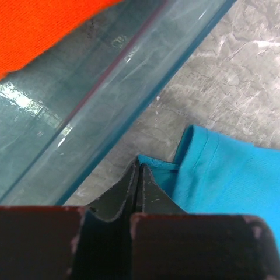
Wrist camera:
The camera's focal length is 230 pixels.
The teal hem located at column 162, row 169 and the spot at column 123, row 139: distance, in centimeters? A rough figure will do. Just the number. -> 3
between the teal hem located at column 162, row 169 and the spot at column 159, row 17 which is further from camera -> teal hem located at column 162, row 169
How far off is the spot at column 154, row 23 from whoever took this picture, in centimeters? A rough figure will do. Just the number. -> 13
How far does the spot at column 263, row 82 lie from the point of view of this shot, in centimeters? A rough figure will do. Just the number. -> 15
Which of the spot at column 123, row 139 and the spot at column 82, row 252 is the camera farther from? -> spot at column 123, row 139
